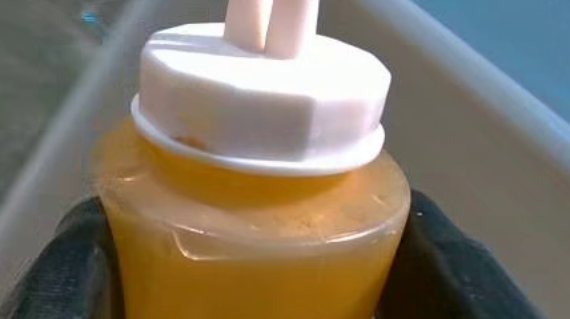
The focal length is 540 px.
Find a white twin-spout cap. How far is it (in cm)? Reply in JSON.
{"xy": [252, 93], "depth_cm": 6.2}
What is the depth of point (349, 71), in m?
0.068
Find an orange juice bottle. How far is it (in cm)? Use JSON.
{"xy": [255, 197], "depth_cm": 6.8}
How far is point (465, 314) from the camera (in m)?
0.063
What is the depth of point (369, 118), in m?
0.069
